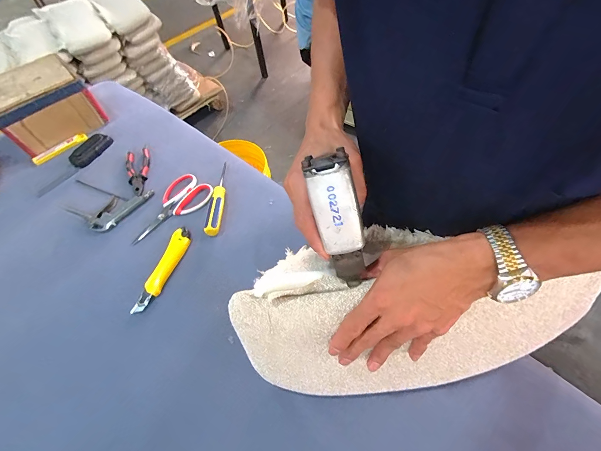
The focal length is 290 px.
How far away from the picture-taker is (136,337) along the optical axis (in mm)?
478

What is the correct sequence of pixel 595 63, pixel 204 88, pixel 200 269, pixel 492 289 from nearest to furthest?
pixel 595 63 → pixel 492 289 → pixel 200 269 → pixel 204 88

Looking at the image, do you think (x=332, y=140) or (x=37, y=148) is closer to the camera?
(x=332, y=140)

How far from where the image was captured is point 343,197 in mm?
258

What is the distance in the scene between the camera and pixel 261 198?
2.048ft

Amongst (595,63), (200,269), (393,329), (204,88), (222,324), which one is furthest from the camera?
(204,88)

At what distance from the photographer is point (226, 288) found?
530 mm

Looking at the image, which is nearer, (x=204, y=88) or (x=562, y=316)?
(x=562, y=316)

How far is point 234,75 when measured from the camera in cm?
222.2

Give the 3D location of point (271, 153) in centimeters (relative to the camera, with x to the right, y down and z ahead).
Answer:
(-17.8, -44.8, 182.9)

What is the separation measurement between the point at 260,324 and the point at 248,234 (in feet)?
0.941

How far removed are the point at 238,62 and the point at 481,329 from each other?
98.39 inches

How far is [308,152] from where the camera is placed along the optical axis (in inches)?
12.07

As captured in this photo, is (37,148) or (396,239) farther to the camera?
(37,148)

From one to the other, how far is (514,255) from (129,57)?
1.906 meters

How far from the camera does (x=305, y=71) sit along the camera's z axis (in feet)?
7.332

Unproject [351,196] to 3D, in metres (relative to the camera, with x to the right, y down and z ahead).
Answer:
(0.045, -0.025, 0.260)

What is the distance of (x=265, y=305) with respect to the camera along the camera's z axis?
1.028ft

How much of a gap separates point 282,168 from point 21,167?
3.874ft

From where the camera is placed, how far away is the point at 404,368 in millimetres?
364

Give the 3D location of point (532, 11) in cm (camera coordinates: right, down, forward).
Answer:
(11.1, -10.3, 14.1)

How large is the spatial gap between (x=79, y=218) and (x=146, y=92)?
1350 millimetres

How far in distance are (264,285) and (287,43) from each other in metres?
2.577
